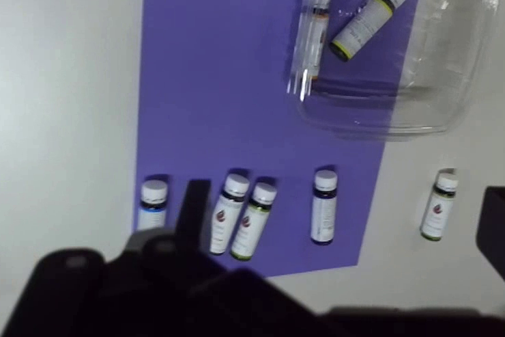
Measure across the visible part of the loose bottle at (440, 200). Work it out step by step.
Real span ≈ 9.0 cm
Edges: (428, 240), (451, 168)
Span in the image = √((451 − 428)² + (240 − 168)²) = 76 px
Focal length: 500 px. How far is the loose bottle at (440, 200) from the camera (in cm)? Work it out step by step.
Distance from the camera = focal length × real span ÷ span in the image = 500 × 9.0 ÷ 76 = 59.2 cm
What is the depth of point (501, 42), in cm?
54.2
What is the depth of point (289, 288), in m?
0.574
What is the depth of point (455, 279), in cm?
67.0
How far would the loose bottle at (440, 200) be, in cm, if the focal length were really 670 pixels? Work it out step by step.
Distance from the camera = focal length × real span ÷ span in the image = 670 × 9.0 ÷ 76 = 79.3 cm
